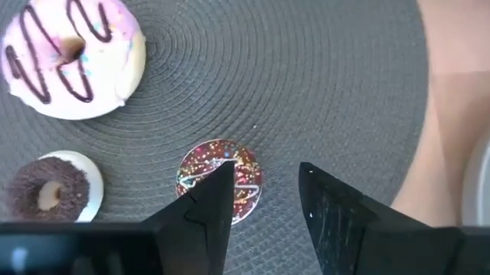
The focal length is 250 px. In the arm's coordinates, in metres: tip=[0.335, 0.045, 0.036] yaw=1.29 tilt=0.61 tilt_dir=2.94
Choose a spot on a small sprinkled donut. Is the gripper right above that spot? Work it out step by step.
Small sprinkled donut: at (246, 174)
Going straight down, the gripper lands at: (267, 184)
Error right in the image ≈ -0.012 m
Error up in the image ≈ 0.005 m
Image right, in the arm's axes = (cos(yaw), sin(yaw)) = (cos(1.29), sin(1.29)) = (0.277, 0.961)
Image up, in the arm's axes = (-sin(yaw), cos(yaw)) = (-0.961, 0.277)
Move = error right × image right + error up × image up = -0.012 × (0.277, 0.961) + 0.005 × (-0.961, 0.277) = (-0.008, -0.010) m
Goal = tip + move = (0.335, 0.045) + (-0.008, -0.010) = (0.327, 0.035) m
Length of the move = √((-0.008)² + (-0.010)²) = 0.013 m
Lined up (within 0.02 m)? 0.013 < 0.02, so yes
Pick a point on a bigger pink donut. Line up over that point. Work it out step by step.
Bigger pink donut: at (69, 56)
Going straight down, the gripper lands at: (267, 184)
Error right in the image ≈ -0.118 m
Error up in the image ≈ 0.074 m
Image right, in the arm's axes = (cos(yaw), sin(yaw)) = (cos(1.29), sin(1.29)) = (0.277, 0.961)
Image up, in the arm's axes = (-sin(yaw), cos(yaw)) = (-0.961, 0.277)
Move = error right × image right + error up × image up = -0.118 × (0.277, 0.961) + 0.074 × (-0.961, 0.277) = (-0.104, -0.093) m
Goal = tip + move = (0.335, 0.045) + (-0.104, -0.093) = (0.231, -0.048) m
Length of the move = √((-0.104)² + (-0.093)²) = 0.140 m
Already lined up (within 0.02 m)? 0.140 ≥ 0.02, so no
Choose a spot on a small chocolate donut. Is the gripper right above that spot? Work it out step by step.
Small chocolate donut: at (50, 190)
Going straight down, the gripper lands at: (267, 184)
Error right in the image ≈ -0.119 m
Error up in the image ≈ -0.004 m
Image right, in the arm's axes = (cos(yaw), sin(yaw)) = (cos(1.29), sin(1.29)) = (0.277, 0.961)
Image up, in the arm's axes = (-sin(yaw), cos(yaw)) = (-0.961, 0.277)
Move = error right × image right + error up × image up = -0.119 × (0.277, 0.961) + (-0.004) × (-0.961, 0.277) = (-0.029, -0.115) m
Goal = tip + move = (0.335, 0.045) + (-0.029, -0.115) = (0.306, -0.070) m
Length of the move = √((-0.029)² + (-0.115)²) = 0.119 m
Lined up (within 0.02 m)? 0.119 ≥ 0.02, so no
